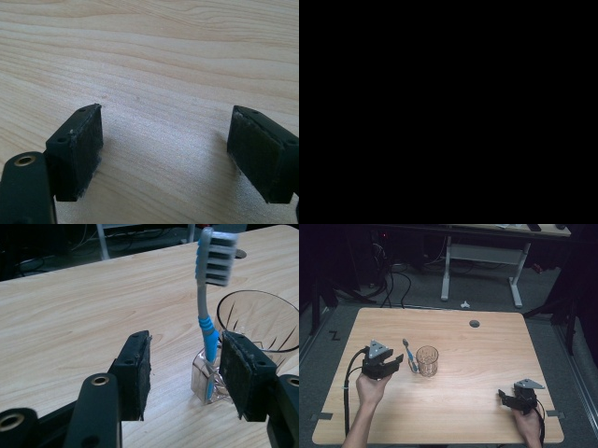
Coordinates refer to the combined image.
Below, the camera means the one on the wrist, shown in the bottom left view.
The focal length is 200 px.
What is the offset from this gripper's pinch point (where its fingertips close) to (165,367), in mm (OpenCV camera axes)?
(2, 32, 146)

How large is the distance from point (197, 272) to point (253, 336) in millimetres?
166

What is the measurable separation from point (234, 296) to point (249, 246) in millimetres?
352

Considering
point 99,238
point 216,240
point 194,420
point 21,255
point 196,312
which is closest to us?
point 216,240

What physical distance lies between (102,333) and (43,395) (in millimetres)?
106

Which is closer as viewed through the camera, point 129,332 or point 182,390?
point 182,390

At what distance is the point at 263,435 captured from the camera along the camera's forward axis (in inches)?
7.82

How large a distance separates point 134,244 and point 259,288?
1705 mm

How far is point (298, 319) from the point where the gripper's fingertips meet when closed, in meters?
0.132

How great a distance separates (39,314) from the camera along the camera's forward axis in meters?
0.329

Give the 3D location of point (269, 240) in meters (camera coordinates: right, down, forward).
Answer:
(0.301, -0.241, 0.482)

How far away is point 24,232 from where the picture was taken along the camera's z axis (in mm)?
1607

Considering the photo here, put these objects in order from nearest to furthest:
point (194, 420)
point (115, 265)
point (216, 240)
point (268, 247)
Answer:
point (216, 240) < point (194, 420) < point (115, 265) < point (268, 247)

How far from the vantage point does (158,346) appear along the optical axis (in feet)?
0.918

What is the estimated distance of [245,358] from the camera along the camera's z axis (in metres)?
0.078

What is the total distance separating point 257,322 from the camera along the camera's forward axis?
0.707 feet

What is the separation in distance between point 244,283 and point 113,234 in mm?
1869

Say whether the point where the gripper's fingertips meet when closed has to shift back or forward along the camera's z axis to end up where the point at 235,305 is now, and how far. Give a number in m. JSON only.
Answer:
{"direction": "forward", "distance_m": 0.091}

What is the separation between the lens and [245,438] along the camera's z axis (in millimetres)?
198

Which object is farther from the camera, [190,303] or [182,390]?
[190,303]

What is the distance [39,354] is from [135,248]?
1.729 meters

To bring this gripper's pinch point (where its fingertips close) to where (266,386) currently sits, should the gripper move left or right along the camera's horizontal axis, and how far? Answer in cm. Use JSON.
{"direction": "right", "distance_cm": 2.3}

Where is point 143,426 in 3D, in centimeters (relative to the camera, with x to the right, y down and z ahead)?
(-0.6, 9.4, 21.3)

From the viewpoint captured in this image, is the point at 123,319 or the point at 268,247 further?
the point at 268,247

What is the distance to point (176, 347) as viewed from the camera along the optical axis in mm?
277

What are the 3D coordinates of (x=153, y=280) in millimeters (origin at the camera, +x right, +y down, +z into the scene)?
(9, -104, 381)

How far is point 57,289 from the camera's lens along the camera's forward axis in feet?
1.213
